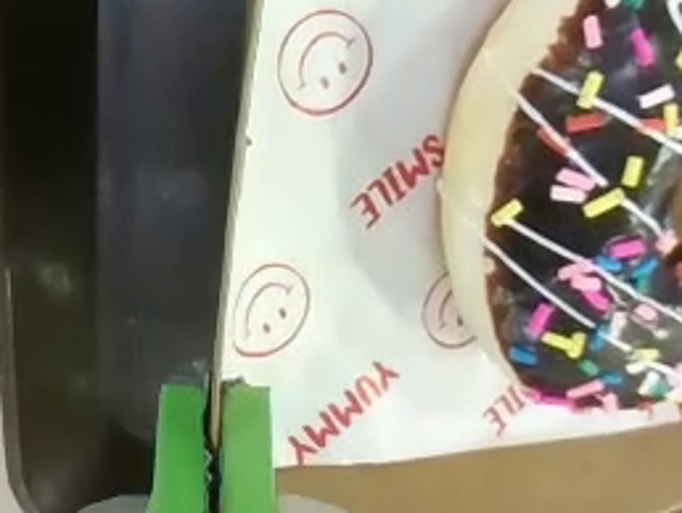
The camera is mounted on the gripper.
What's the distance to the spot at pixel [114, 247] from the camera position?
0.424 m
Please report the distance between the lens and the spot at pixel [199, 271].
0.434 m
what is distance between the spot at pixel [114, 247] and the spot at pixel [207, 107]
0.078 m
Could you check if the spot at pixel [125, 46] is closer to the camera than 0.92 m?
yes
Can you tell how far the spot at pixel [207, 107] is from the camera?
0.403 m
